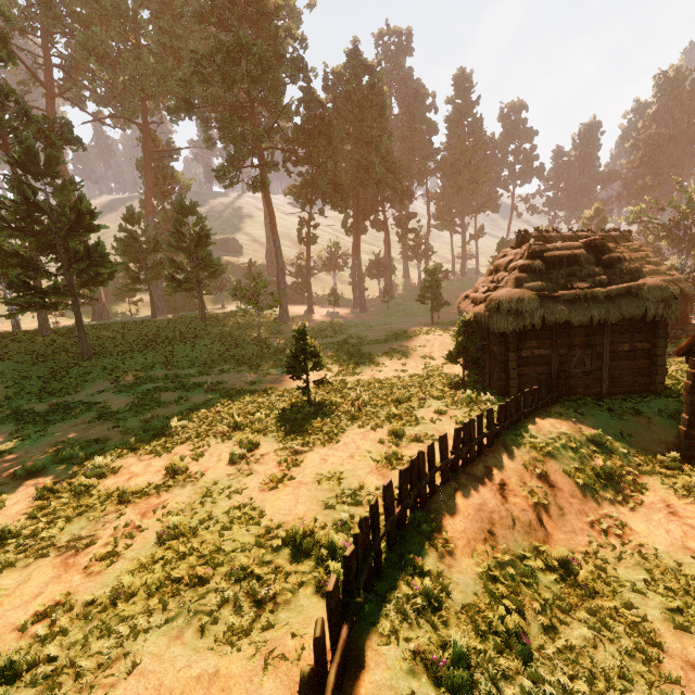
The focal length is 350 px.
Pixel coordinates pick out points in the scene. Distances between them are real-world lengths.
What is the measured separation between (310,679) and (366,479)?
5.70m

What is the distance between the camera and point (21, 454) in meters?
12.1

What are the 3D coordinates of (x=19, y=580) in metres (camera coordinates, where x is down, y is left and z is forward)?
(4.30, 6.07, 6.42)

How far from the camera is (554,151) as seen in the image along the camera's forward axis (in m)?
67.8

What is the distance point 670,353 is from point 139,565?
26502 millimetres

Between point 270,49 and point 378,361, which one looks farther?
point 270,49

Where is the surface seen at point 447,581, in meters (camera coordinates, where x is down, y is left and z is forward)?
(3.92, -1.68, 5.82)

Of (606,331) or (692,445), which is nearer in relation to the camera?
(692,445)

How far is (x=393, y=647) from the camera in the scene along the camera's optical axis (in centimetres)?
470

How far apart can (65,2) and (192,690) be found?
2361 inches

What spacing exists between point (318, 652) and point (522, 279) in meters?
14.4

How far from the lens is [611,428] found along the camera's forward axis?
11594 millimetres

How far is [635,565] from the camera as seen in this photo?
23.5ft

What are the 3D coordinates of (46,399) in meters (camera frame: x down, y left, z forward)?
(2.77, 16.18, 18.66)

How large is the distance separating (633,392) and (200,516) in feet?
54.3

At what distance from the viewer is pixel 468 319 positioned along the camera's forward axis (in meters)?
16.0

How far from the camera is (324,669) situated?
3455 millimetres

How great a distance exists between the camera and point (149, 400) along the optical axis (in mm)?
16750

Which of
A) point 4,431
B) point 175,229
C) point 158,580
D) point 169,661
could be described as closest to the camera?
point 169,661

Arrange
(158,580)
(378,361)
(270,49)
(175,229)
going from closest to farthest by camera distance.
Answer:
(158,580) < (378,361) < (175,229) < (270,49)

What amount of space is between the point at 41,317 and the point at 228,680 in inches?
1299

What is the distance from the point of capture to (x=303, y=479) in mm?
8930
